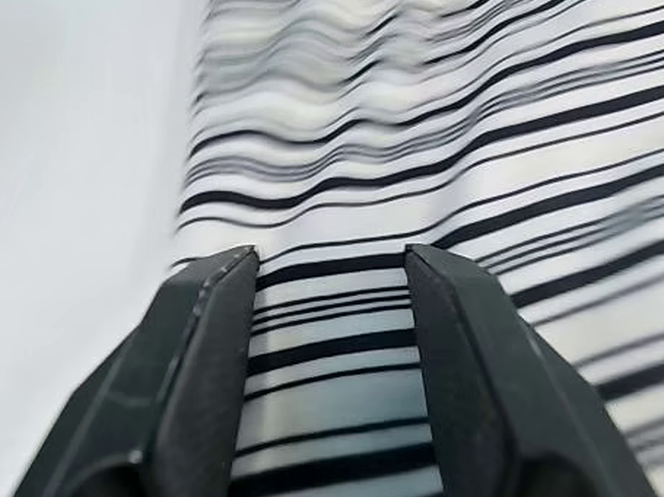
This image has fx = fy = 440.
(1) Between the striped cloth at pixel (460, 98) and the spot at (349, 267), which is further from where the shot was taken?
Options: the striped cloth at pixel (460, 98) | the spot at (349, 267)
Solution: the striped cloth at pixel (460, 98)
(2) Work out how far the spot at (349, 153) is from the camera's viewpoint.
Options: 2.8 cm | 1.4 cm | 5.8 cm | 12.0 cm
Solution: 12.0 cm
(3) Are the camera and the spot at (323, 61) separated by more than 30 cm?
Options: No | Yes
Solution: No
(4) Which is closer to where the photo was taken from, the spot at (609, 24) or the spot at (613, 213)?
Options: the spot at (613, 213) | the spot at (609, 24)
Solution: the spot at (613, 213)
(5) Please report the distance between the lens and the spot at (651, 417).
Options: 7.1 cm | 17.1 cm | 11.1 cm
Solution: 7.1 cm
